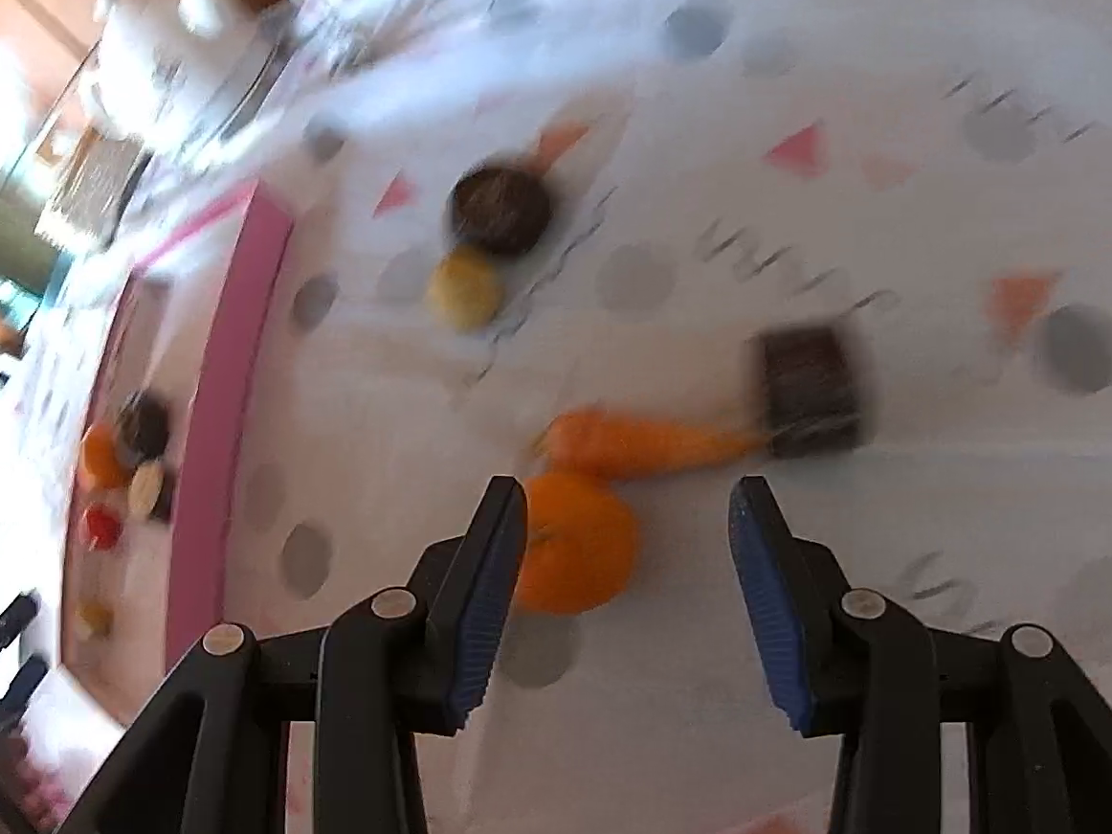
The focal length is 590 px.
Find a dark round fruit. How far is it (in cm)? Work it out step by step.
Position in the image: (503, 208)
Endpoints: (482, 250), (518, 167)
Span in the image = √((518 − 482)² + (250 − 167)²) = 90 px
Actual span ≈ 3.4 cm
Distance = focal length × actual span ÷ span in the image = 590 × 3.4 ÷ 90 = 22.3 cm
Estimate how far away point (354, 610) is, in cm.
7.1
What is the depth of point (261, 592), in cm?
19.2
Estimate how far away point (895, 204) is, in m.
0.180
